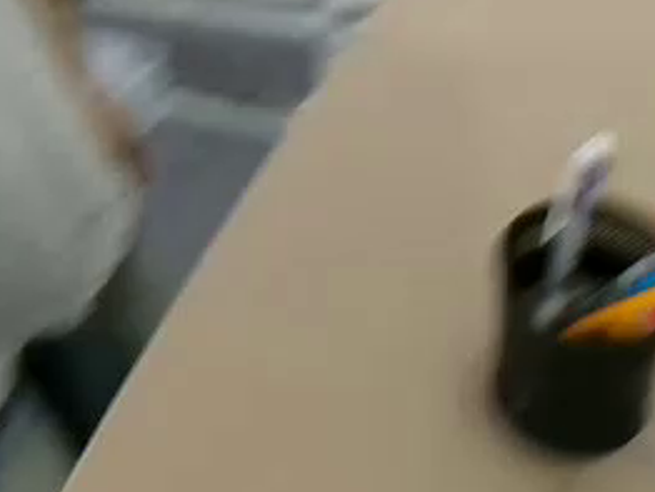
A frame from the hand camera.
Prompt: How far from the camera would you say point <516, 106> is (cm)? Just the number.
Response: 58.6

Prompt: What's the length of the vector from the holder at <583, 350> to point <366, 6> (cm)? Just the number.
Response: 201.3

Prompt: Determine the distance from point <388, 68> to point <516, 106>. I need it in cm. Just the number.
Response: 9.4

